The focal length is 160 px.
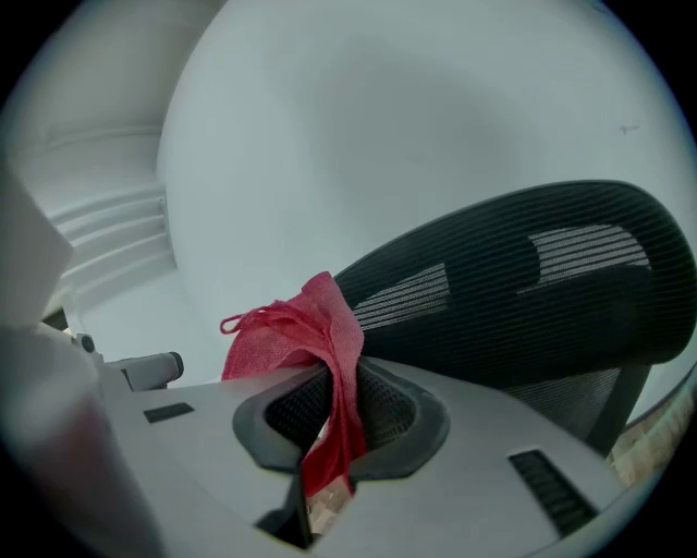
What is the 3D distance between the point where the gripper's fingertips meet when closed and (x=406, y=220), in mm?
179

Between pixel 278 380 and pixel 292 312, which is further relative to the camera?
pixel 292 312

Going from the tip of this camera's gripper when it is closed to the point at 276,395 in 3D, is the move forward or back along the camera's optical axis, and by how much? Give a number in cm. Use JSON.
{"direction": "back", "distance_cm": 4.8}

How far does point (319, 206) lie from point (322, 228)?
36 mm

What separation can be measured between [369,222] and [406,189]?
0.068 metres

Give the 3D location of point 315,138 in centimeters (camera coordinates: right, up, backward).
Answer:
(-5.4, 22.2, -21.6)

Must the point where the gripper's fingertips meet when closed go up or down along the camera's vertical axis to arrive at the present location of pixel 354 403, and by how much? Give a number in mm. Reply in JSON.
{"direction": "down", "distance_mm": 29}

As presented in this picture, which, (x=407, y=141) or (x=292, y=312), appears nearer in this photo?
(x=292, y=312)

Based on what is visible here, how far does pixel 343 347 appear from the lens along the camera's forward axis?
9.6 cm

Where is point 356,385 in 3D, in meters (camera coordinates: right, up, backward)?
(0.005, -0.068, -0.093)

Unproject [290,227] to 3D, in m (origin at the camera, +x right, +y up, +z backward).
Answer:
(-0.111, 0.094, -0.295)

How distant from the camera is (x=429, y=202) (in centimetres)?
18.1

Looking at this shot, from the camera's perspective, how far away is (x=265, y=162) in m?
0.277

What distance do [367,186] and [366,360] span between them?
0.211m

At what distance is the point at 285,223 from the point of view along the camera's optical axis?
11.73 inches

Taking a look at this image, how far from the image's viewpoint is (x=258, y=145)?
26.9 cm

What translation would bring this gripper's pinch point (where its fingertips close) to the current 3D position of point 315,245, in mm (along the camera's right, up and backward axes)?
(-52, 108, -176)

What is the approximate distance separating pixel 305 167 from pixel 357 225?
138mm

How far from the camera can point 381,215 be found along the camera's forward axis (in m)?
0.215

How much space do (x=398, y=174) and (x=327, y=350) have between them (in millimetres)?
212

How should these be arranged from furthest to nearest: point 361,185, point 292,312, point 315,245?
point 315,245 > point 361,185 > point 292,312

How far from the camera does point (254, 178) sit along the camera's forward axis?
0.303 meters

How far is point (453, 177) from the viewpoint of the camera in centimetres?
15.7

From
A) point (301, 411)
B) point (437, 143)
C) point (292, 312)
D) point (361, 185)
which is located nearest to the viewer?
point (301, 411)

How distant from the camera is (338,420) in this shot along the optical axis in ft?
0.295

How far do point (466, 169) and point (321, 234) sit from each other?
227 millimetres

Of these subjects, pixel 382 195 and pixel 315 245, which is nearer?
pixel 382 195
